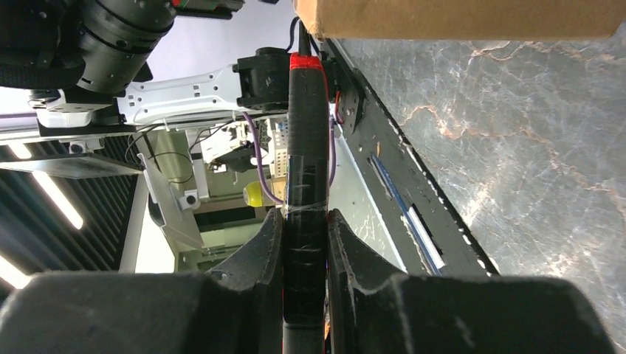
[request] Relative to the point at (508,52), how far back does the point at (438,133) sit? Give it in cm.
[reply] 8.1 centimeters
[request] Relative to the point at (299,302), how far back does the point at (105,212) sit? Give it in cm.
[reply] 391.6 centimeters
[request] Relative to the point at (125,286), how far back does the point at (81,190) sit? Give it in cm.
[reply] 358.3 centimeters
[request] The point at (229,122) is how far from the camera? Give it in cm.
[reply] 84.6 centimeters
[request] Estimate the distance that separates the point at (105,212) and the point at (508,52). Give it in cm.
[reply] 474.7 centimeters
